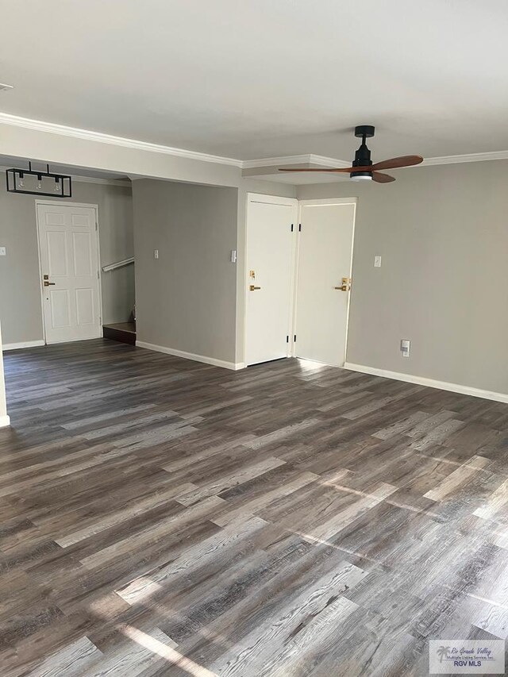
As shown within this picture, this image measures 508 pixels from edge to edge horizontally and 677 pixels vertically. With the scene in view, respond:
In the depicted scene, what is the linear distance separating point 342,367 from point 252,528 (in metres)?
3.65

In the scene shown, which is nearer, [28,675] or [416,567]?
[28,675]

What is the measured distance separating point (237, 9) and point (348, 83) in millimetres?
1010

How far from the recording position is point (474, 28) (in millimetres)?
2049

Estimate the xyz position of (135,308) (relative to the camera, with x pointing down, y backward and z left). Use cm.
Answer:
(-44, -721, 173)

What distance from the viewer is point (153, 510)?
2836 mm

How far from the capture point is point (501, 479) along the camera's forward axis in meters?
3.28

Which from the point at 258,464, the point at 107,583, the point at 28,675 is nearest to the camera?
the point at 28,675

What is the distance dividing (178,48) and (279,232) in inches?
152

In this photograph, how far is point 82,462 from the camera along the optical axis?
3.44 metres

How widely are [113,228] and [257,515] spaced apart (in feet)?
20.3

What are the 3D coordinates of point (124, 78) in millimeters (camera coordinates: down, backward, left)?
(-1453, -2760, 724)

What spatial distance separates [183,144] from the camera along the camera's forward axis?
4.52 meters

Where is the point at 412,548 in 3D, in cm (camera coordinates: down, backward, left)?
(107, -252, -81)

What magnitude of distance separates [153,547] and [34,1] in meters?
2.45

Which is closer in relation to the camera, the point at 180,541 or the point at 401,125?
the point at 180,541

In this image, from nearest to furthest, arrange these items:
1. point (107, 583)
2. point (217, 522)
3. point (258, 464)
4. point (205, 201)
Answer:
point (107, 583) → point (217, 522) → point (258, 464) → point (205, 201)

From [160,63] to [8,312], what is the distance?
5.25 m

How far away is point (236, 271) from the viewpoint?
18.8ft

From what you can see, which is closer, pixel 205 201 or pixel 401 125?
pixel 401 125

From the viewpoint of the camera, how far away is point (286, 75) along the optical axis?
2646 mm

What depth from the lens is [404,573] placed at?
2334 mm

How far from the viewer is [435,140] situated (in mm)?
4129
